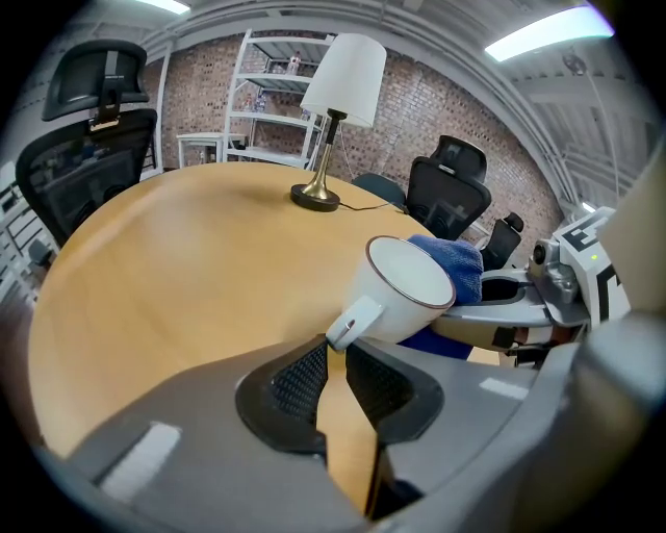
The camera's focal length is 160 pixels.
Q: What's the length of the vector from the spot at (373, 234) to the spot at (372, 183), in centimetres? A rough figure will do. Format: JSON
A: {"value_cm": 88}
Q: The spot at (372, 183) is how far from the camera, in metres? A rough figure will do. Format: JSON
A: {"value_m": 1.05}
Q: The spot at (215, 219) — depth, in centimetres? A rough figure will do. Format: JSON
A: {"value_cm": 23}
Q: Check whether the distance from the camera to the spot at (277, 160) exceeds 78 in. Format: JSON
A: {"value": false}
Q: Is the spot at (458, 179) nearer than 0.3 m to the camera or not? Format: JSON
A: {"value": false}
